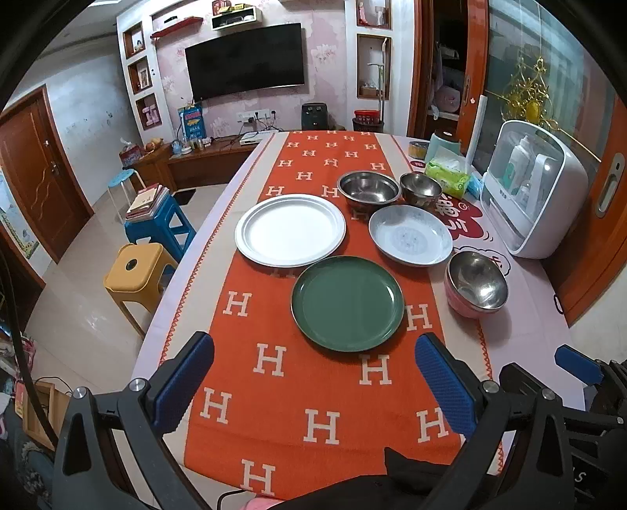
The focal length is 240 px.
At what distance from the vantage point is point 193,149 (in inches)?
76.89

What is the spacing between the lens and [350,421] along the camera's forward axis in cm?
26.2

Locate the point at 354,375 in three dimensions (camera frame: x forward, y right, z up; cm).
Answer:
(30.5, 5.8, -14.9)

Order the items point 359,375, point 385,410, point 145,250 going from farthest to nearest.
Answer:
point 145,250
point 359,375
point 385,410

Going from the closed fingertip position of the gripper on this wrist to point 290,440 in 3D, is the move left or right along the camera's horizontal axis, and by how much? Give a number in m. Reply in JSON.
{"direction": "left", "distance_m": 0.027}

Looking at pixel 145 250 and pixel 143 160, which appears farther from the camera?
pixel 143 160

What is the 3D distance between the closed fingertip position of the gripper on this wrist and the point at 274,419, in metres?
0.220

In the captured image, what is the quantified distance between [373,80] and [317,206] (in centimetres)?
184.5

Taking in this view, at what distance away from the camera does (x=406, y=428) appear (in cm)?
24.7

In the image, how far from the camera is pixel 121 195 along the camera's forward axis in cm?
234.3

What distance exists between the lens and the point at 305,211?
0.542 meters

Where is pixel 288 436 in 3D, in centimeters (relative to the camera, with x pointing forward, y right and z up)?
(25.1, -3.0, -21.7)

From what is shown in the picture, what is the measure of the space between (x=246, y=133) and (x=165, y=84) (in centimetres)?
112.1

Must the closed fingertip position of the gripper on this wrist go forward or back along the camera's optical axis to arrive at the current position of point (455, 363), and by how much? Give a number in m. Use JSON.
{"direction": "back", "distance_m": 0.052}

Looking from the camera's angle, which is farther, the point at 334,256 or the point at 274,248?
the point at 274,248

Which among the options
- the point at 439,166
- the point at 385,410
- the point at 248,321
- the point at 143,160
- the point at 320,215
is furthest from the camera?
the point at 143,160

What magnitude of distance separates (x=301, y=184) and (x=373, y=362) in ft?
1.608

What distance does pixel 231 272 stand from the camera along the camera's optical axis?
0.436 metres

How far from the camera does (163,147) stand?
1894mm

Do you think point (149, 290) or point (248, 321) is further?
point (149, 290)

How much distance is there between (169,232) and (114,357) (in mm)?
880

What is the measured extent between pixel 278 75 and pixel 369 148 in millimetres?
1543

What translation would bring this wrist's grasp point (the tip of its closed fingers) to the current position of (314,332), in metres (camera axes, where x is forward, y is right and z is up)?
(0.216, 0.003, -0.062)

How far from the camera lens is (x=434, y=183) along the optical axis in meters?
0.534

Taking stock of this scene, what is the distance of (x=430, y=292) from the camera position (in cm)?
38.8

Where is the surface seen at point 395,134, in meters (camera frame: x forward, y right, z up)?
(1.863, 0.753, 1.191)

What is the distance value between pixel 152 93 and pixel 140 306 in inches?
83.05
